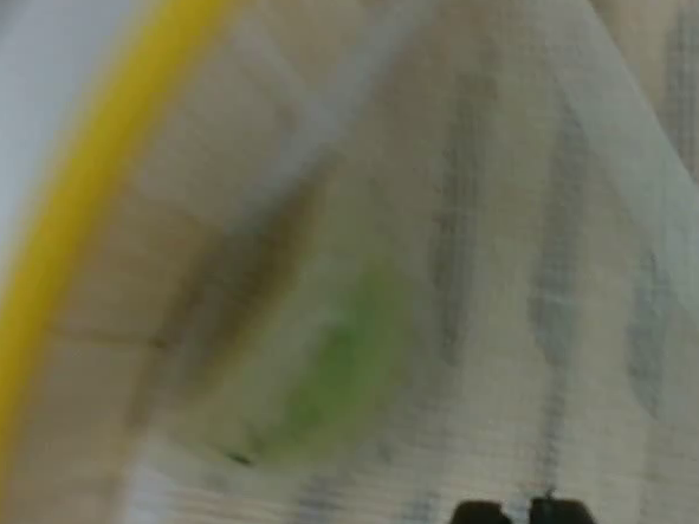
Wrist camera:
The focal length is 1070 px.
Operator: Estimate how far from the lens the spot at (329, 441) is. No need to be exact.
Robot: 7 inches.
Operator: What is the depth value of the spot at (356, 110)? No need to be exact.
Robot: 7 inches.
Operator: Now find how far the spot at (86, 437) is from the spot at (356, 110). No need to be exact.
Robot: 3 inches.
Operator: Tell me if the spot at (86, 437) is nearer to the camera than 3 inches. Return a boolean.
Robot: False
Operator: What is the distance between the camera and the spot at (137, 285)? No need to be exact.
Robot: 7 inches.
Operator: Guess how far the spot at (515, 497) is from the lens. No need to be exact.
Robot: 6 inches.
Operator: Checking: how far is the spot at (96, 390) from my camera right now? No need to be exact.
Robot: 7 inches.
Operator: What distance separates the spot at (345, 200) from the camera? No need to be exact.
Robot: 7 inches.
